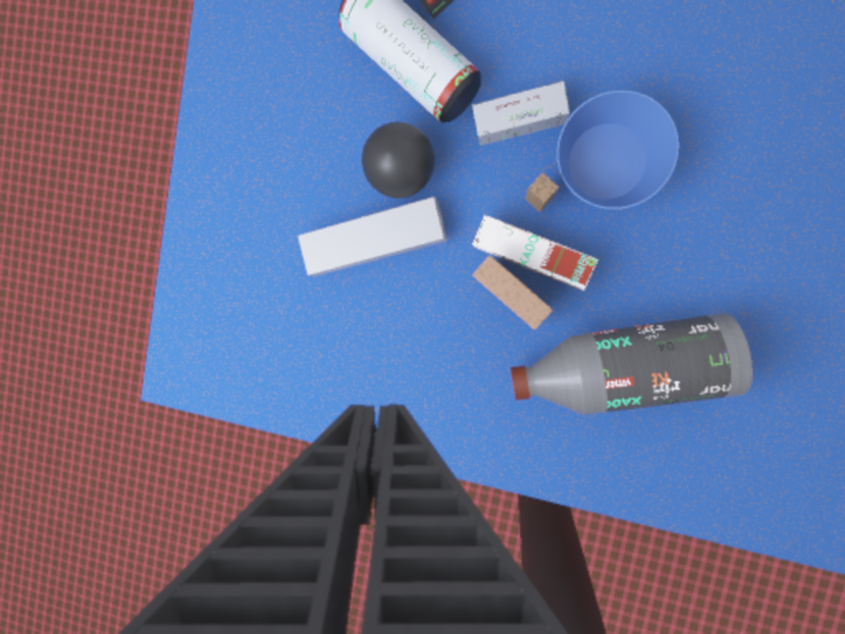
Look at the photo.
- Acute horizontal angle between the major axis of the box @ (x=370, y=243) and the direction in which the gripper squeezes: 14 degrees
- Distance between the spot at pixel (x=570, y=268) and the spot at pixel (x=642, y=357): 4 inches
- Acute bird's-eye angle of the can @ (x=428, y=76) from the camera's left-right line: 43 degrees
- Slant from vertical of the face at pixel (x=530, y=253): 90 degrees
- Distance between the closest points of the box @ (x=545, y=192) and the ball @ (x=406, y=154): 3 inches
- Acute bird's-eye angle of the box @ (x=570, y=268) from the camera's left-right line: 22 degrees
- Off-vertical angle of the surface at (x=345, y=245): 90 degrees
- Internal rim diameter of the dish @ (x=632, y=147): 4 inches
